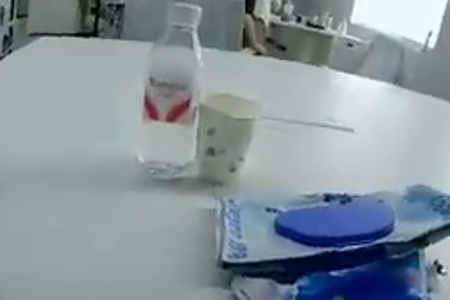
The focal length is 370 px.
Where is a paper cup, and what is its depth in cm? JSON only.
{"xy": [228, 117], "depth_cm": 35.0}
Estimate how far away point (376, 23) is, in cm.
379.7
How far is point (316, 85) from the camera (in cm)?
92.5
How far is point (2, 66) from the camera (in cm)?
65.2
